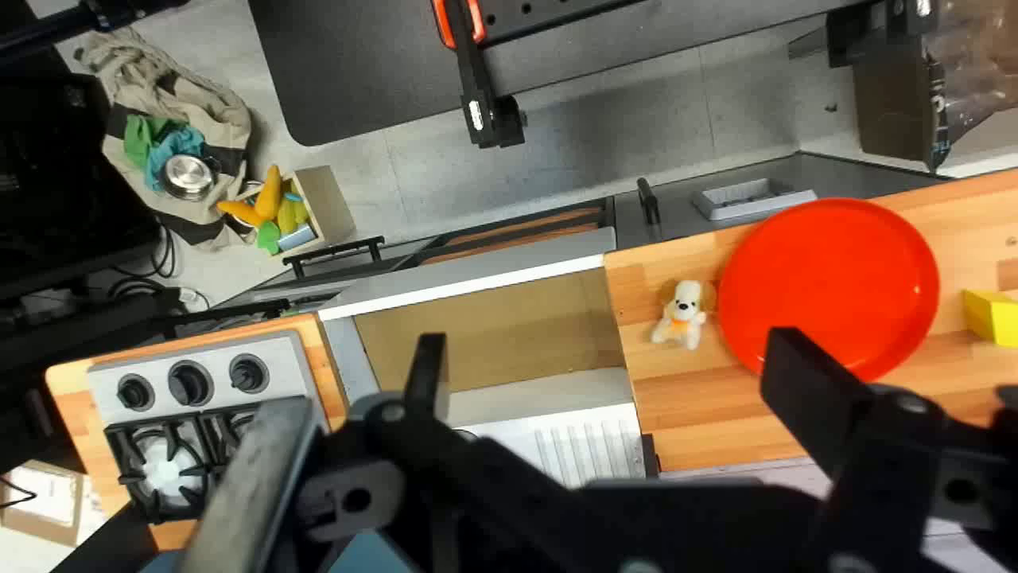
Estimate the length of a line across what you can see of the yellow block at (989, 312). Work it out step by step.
Physical span: about 4.4 cm
Edges: (989, 291), (989, 341)
Span in pixels = 341 - 291 = 50 px
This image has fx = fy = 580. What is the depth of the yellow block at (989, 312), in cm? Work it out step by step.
Distance from the camera = focal length * physical span / span in pixels = 580 * 4.4 / 50 = 51.0 cm
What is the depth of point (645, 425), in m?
0.625
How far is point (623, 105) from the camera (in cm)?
107.9
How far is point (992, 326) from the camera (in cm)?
50.9
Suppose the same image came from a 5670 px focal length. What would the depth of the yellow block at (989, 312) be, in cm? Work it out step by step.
Distance from the camera = focal length * physical span / span in pixels = 5670 * 4.4 / 50 = 499.0 cm
